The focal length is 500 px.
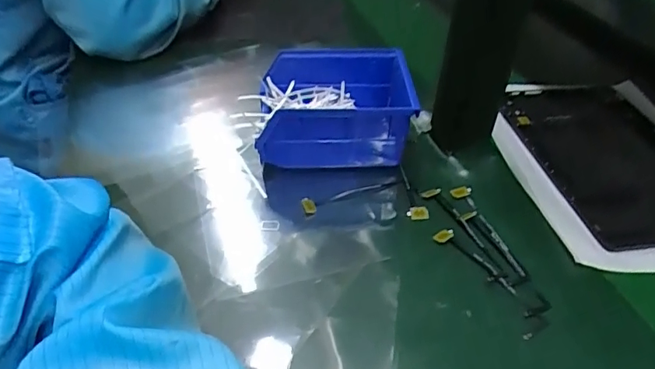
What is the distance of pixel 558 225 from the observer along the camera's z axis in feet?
1.32

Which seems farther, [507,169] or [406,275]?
[507,169]

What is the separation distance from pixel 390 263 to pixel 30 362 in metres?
0.24

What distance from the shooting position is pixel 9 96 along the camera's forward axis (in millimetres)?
696

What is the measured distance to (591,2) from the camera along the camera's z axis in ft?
2.82

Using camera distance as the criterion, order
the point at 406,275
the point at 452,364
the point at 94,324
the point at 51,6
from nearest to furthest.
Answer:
the point at 94,324 → the point at 452,364 → the point at 406,275 → the point at 51,6

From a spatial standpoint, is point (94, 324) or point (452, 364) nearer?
point (94, 324)

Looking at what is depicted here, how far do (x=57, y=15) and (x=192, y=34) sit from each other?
163 millimetres

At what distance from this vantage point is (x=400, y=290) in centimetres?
36.0

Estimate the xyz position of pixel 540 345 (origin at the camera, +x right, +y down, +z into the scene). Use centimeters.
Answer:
(14.1, 10.6, 33.1)

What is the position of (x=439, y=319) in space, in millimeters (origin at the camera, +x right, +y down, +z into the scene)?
(77, 93, 345)

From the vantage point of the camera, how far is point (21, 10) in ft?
2.10

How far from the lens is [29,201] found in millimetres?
275

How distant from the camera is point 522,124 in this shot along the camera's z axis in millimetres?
518

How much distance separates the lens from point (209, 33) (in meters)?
0.66

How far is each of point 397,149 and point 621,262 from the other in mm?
199

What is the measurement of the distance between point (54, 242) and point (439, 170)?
310 mm

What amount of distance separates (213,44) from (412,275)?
1.439 feet

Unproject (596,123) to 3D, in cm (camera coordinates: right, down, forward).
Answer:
(27.7, -6.3, 51.6)

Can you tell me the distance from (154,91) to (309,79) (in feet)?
0.77

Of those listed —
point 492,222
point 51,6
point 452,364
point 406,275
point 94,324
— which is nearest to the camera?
point 94,324

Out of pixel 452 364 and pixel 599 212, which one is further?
pixel 599 212

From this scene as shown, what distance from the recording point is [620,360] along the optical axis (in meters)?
0.33
